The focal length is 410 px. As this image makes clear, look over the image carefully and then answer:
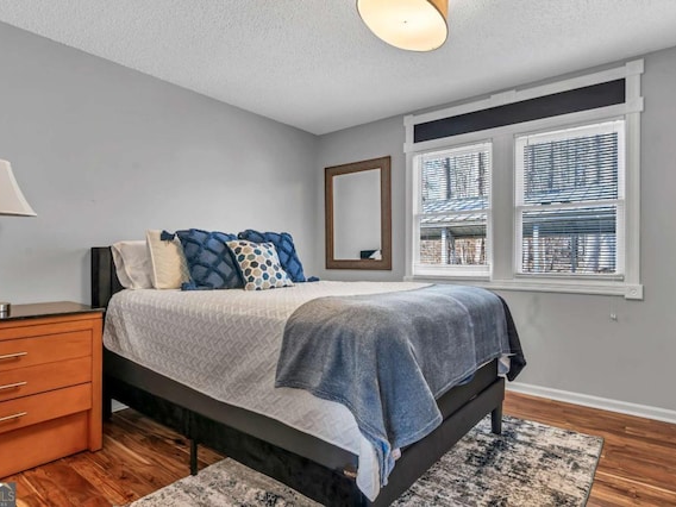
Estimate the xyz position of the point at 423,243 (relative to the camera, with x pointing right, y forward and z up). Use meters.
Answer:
(0.82, 4.00, 0.10)

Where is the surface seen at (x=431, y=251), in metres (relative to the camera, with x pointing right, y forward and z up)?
(0.88, 3.96, 0.02)

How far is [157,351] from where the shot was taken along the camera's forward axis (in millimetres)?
2186

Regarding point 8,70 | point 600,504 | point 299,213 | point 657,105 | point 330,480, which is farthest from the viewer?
point 299,213

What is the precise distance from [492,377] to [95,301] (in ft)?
8.40

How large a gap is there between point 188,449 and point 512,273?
2.73 meters

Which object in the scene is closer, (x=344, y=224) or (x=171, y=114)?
(x=171, y=114)

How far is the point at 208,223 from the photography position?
3.56 meters

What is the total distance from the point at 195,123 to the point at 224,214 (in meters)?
0.82

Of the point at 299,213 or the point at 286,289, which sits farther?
the point at 299,213

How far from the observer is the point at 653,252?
9.47ft

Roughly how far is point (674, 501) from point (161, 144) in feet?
12.2

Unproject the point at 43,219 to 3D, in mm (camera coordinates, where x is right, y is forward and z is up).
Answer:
(-1872, 2541, 215)

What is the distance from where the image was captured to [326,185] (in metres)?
4.67

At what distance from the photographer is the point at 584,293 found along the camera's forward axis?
10.2 feet

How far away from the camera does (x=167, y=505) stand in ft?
5.70

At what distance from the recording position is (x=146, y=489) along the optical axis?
1.86m

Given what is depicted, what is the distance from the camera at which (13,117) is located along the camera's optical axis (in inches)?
95.5

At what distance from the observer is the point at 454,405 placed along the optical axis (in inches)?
76.1

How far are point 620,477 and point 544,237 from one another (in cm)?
180

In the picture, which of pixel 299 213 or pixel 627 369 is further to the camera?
pixel 299 213

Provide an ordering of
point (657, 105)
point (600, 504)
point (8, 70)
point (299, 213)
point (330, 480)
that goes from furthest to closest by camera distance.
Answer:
point (299, 213) → point (657, 105) → point (8, 70) → point (600, 504) → point (330, 480)

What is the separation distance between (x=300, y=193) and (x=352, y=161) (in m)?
0.67
